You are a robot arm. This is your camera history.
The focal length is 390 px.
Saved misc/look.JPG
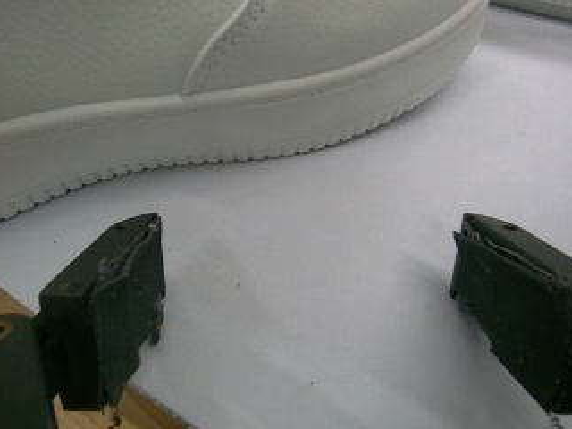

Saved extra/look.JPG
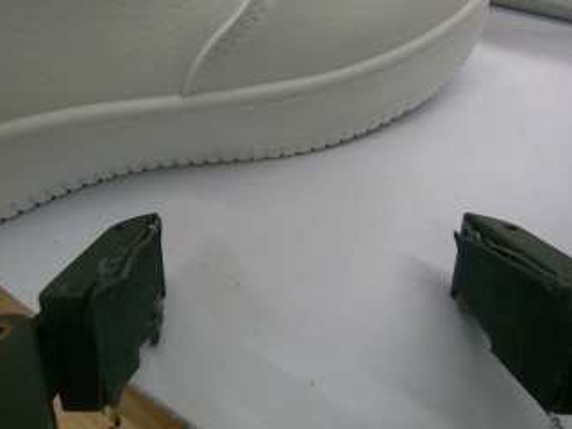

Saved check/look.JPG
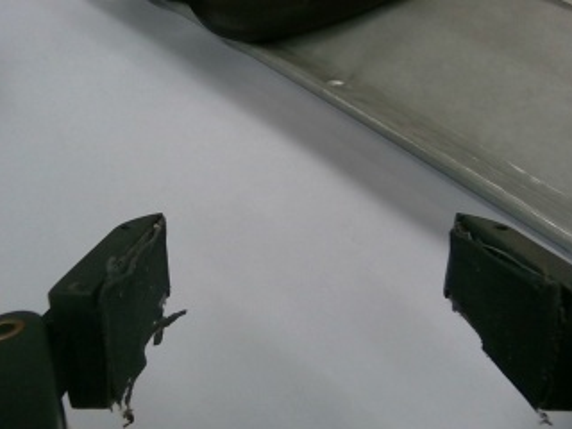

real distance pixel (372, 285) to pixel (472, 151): 11.8 cm
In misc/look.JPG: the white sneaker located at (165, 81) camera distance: 10.2 cm
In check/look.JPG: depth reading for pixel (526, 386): 7.5 cm
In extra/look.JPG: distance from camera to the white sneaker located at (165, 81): 10.3 cm
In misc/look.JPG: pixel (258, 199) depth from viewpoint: 12.3 cm
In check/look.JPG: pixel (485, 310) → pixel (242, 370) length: 13.5 cm
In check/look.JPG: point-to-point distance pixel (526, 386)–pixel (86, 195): 24.0 cm
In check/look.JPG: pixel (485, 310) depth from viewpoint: 8.5 cm
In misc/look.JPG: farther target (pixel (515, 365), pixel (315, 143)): Pixel (315, 143)
